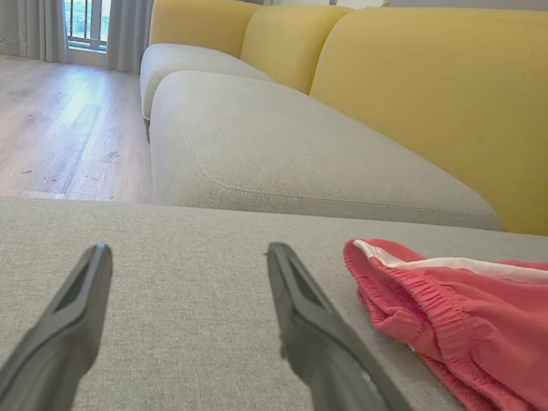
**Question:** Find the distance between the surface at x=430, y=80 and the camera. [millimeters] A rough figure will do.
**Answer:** About 1054 millimeters from the camera.

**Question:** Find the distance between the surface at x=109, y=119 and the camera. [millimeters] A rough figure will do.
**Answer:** About 1899 millimeters from the camera.

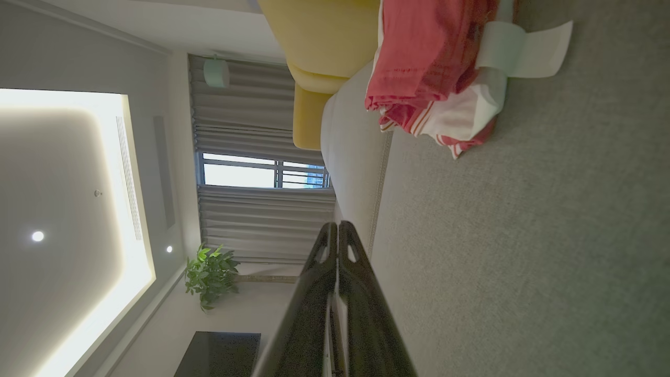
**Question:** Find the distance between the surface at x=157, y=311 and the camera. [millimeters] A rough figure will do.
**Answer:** About 3082 millimeters from the camera.

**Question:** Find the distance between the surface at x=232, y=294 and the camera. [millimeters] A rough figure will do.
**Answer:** About 3494 millimeters from the camera.

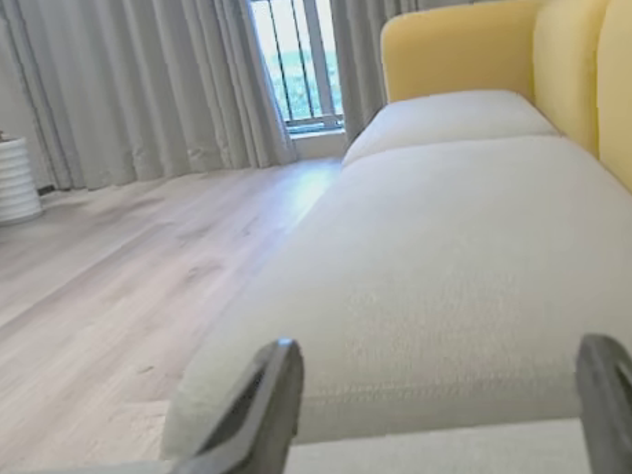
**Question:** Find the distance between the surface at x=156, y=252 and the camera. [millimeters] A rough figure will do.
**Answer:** About 2449 millimeters from the camera.

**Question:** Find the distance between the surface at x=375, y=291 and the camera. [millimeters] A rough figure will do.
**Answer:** About 691 millimeters from the camera.

